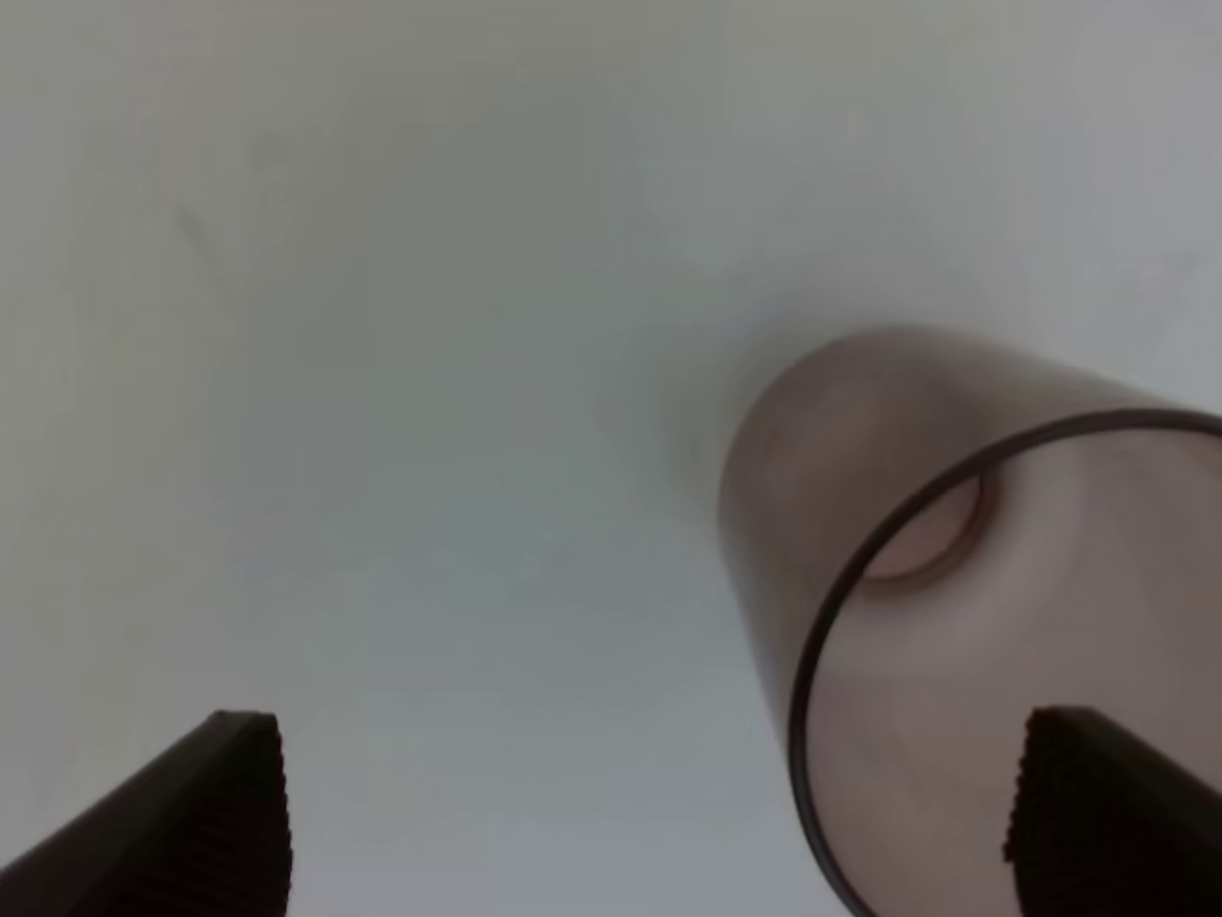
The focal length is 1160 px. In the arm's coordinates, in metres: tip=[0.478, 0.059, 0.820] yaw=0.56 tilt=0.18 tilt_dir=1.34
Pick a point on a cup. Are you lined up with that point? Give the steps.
Cup: pixel (953, 614)
Going straight down, the gripper lands at: (573, 493)
Error right in the picture ≈ 0.070 m
Error up in the picture ≈ -0.022 m
Picture right, in the arm's axes = (cos(yaw), sin(yaw)) = (cos(0.56), sin(0.56)) = (0.847, 0.531)
Picture up, in the arm's axes = (-sin(yaw), cos(yaw)) = (-0.531, 0.847)
Move = error right × picture right + error up × picture up = 0.070 × (0.847, 0.531) + (-0.022) × (-0.531, 0.847) = (0.071, 0.019) m
Target = tip + move = (0.478, 0.059) + (0.071, 0.019) = (0.549, 0.078) m
Distance to move = √(0.071² + 0.019²) = 0.073 m
Lined up (within 0.02 m)? 0.073 ≥ 0.02, so no
